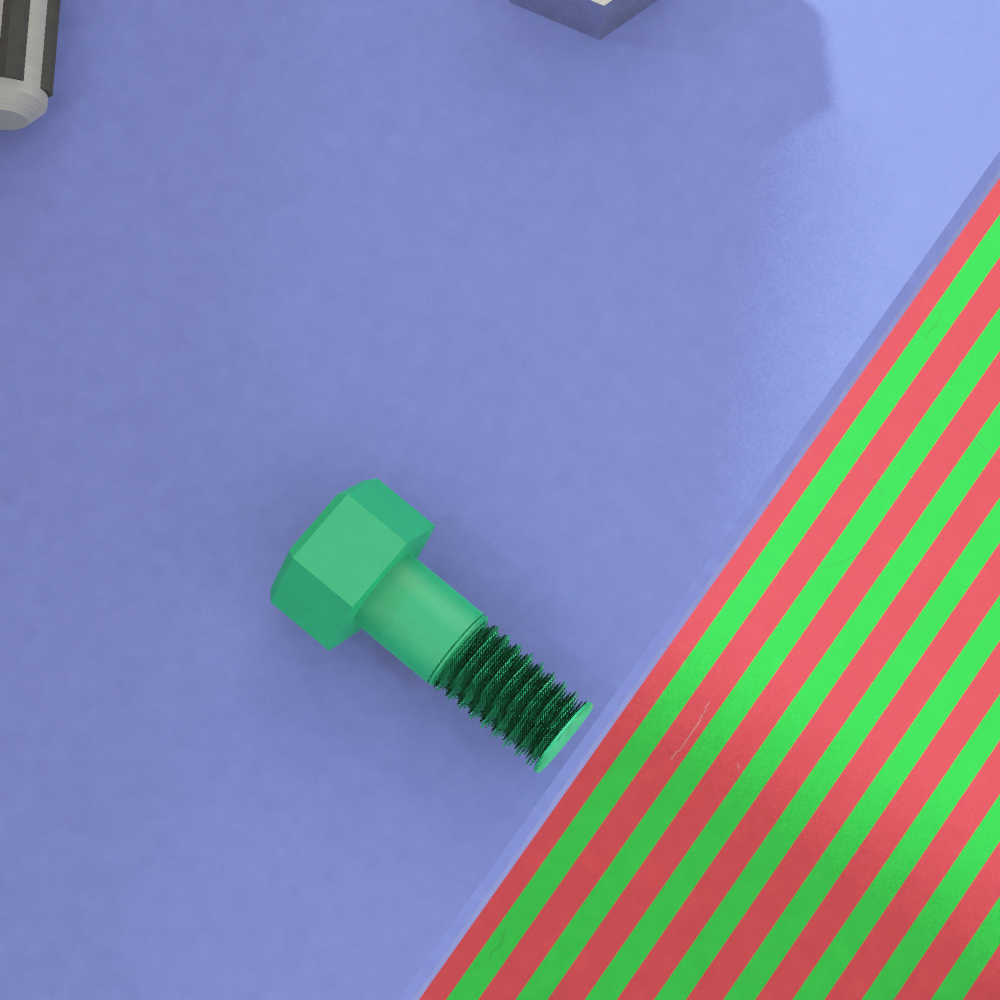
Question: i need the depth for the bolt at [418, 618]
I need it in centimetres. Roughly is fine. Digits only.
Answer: 46

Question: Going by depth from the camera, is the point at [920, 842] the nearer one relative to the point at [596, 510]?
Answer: No.

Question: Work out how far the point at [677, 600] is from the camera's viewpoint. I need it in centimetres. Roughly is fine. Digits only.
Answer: 49

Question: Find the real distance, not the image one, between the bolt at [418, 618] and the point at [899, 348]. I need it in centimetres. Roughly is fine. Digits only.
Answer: 73

